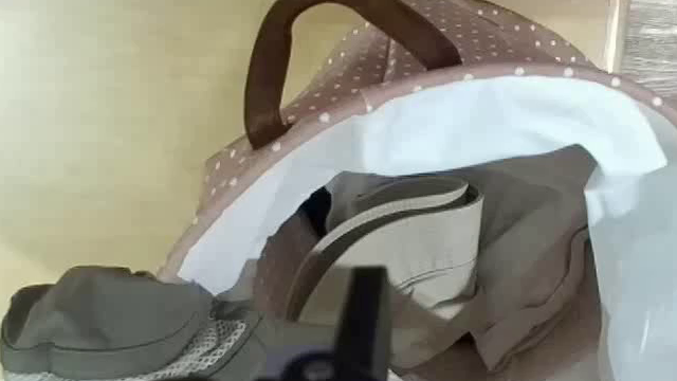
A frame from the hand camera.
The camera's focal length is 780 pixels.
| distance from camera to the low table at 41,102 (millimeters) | 858 |
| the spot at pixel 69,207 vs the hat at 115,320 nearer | hat at 115,320 |
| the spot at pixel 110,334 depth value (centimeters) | 38.9 |
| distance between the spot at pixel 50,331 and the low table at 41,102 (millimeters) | 513 |
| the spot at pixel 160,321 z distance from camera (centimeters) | 39.3 |
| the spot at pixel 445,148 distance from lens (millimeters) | 444 |
